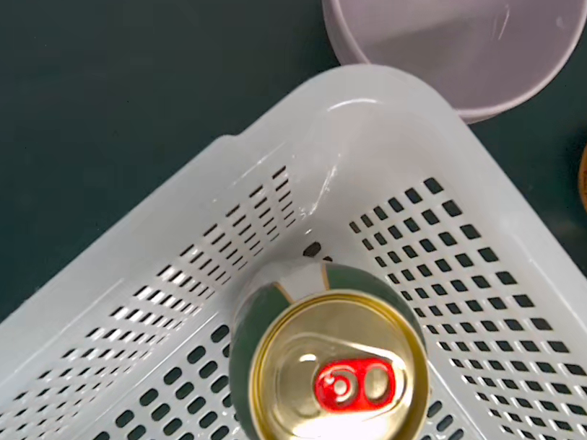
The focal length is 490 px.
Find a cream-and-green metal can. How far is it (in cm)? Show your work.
Location: (327, 354)
Endpoints: (229, 372), (428, 372)
Size in the image = 428 - 229 = 199 px
Actual size ≈ 6.0 cm
Depth = focal length * actual size / size in the image = 490 * 6.0 / 199 = 14.8 cm
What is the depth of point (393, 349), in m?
0.144
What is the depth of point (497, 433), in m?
0.252
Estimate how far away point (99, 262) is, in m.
0.149
